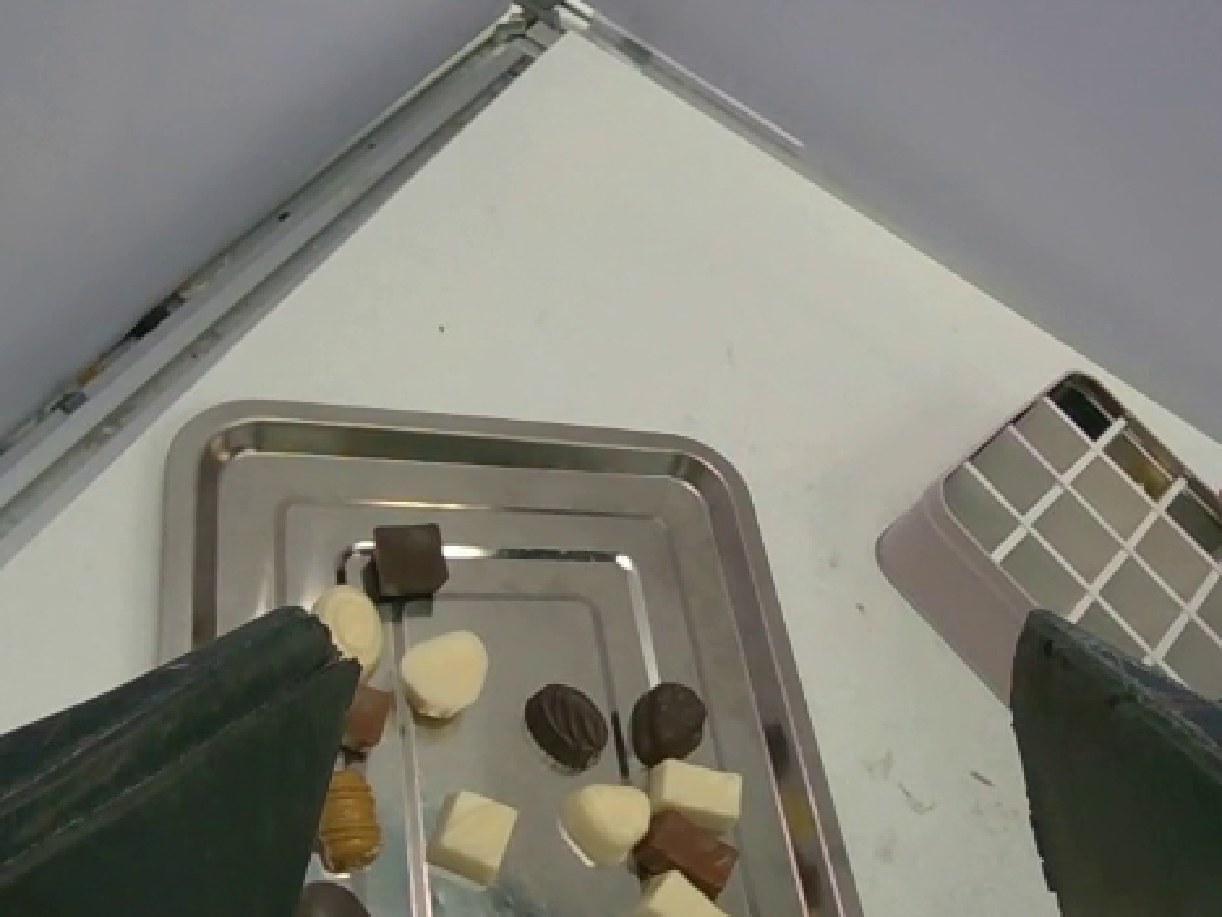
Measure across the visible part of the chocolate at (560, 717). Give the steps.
Actual span ≈ 3.5 cm
Edge pixels: (536, 693), (599, 756)
Span in pixels = √((599 − 536)² + (756 − 693)²) = 89 px
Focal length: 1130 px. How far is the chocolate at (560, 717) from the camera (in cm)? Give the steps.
Distance = focal length × actual span / span in pixels = 1130 × 3.5 / 89 = 44.4 cm
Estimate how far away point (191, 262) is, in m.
0.54
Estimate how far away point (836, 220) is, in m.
0.74
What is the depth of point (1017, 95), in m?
0.70
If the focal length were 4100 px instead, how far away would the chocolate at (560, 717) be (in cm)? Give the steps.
Distance = focal length × actual span / span in pixels = 4100 × 3.5 / 89 = 161.2 cm
